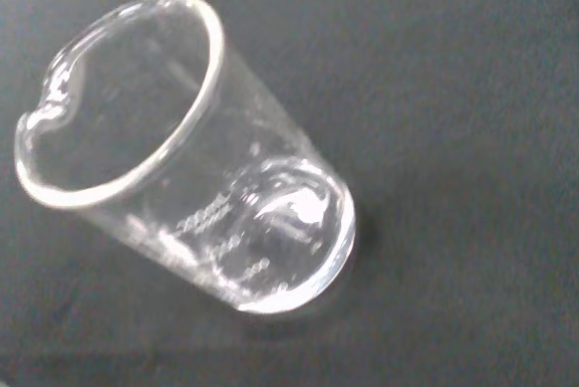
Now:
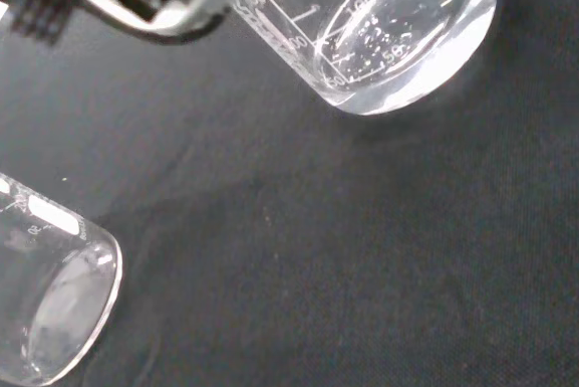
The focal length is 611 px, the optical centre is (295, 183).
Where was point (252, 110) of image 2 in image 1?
[142, 271]
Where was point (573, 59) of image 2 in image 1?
[411, 302]
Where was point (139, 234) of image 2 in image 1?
out of view
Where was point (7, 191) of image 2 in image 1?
out of view
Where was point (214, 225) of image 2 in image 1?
out of view
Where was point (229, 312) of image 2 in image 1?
out of view
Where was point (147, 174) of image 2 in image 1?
[33, 318]
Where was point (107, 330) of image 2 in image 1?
out of view
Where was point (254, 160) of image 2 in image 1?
[149, 330]
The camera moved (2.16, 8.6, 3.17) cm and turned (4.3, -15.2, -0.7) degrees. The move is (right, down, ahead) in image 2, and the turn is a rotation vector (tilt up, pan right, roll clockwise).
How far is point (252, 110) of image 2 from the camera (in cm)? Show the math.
Same point in image 1: (142, 271)
Lens distortion: small
Without the rotation = (142, 271) rotated by (-4.3, 15.2, 0.7) degrees = (305, 314)
Shift in y = 314 - 110 = 204 px
Pixels from centre = 314 - 183 = 131 px
Depth = (focal length * move down - pixels from centre * move ahead) / shift = (611 * 8.6 - 131 * 3.17) / 204 = (5254.6 - 415.27) / 204 = 4839.33 / 204 = 23.7 cm
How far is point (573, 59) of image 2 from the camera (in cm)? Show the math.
Same point in image 1: (411, 302)
Lens distortion: small
Without the rotation = (411, 302) rotated by (-4.3, 15.2, 0.7) degrees = (595, 367)
Shift in y = 367 - 59 = 308 px
Pixels from centre = 367 - 183 = 184 px
Depth = (focal length * move down - pixels from centre * move ahead) / shift = (611 * 8.6 - 184 * 3.17) / 308 = (5254.6 - 583.28) / 308 = 4671.32 / 308 = 15.2 cm
